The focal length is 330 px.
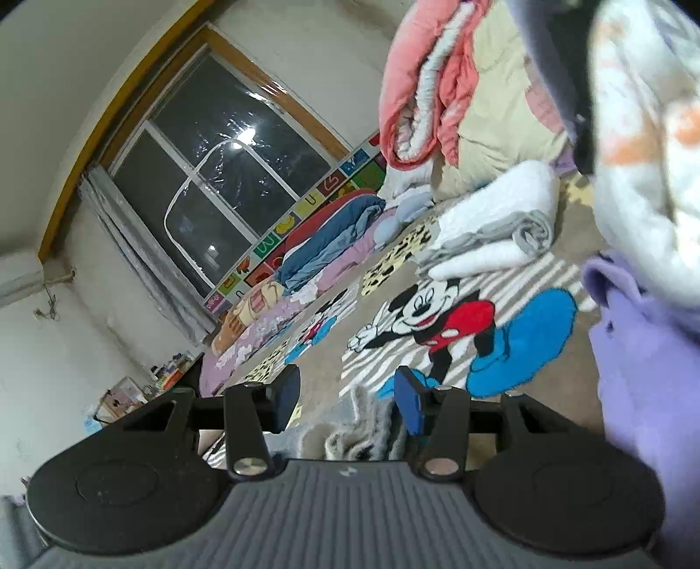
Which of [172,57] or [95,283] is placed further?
[95,283]

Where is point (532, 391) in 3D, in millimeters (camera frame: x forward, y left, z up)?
(169, -114, -58)

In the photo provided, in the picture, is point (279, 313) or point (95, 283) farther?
point (95, 283)

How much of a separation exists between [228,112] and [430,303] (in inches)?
74.43

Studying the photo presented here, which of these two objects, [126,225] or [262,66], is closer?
[262,66]

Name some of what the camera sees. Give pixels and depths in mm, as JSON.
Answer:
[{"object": "cartoon-print carpet", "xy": [516, 350], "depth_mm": 210}, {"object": "pink quilt", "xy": [420, 83], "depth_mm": 655}, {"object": "folded white towel", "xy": [495, 219], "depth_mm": 327}]

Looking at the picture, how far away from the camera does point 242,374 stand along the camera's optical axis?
4.066ft

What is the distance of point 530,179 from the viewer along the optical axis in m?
0.317

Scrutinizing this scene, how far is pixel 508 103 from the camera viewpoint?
44.6 centimetres

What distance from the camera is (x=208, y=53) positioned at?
155.5 centimetres

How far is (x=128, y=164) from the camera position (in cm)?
181.0

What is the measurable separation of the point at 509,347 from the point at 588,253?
11.1 centimetres

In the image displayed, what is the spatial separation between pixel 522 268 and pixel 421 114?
1.932ft

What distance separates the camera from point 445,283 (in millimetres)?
425

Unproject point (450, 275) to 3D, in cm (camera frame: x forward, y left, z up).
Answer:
(40.6, -13.6, 2.6)

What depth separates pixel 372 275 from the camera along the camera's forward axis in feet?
2.775

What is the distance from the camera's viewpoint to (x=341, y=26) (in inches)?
56.28

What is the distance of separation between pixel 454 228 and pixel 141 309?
7.594ft
